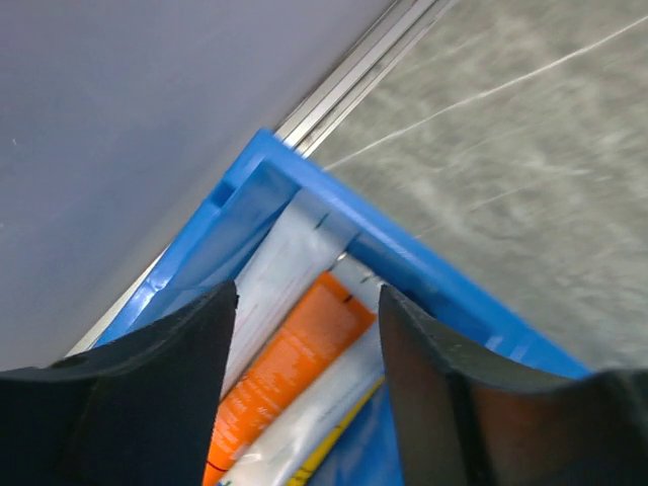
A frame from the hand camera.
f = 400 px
**Determine the left-right offset of the two-compartment blue bin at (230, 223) from the fingertips.
[a] right: 4.2 cm
[b] left: 4.2 cm**
b

**Tell me how far into the scene the two-compartment blue bin sits, measured from the camera.
[a] 10.6 cm
[b] 20.4 cm
[c] 39.1 cm
[d] 75.0 cm**
b

